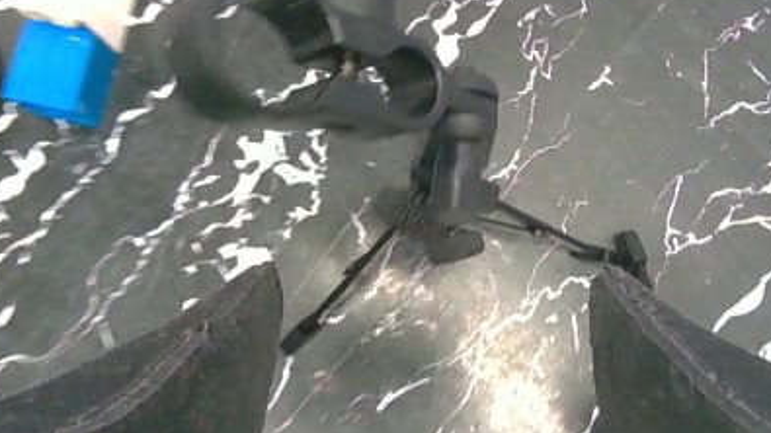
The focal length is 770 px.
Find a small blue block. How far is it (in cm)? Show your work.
Pixel: (59, 77)
Edge pixels: (49, 115), (71, 29)
Size in the image = √((71 − 49)² + (115 − 29)²) = 89 px
Real size ≈ 4.1 cm
Depth = focal length × real size ÷ size in the image = 770 × 4.1 ÷ 89 = 35.5 cm
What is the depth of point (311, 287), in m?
0.37
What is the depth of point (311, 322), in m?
0.36
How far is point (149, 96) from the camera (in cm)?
37.7
